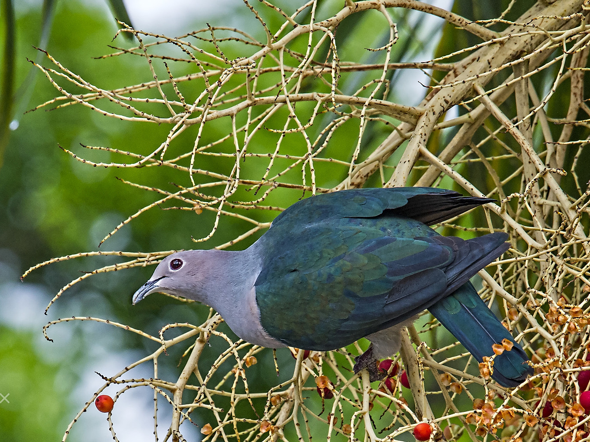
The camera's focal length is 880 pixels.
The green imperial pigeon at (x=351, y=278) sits 0.871 metres from the camera.
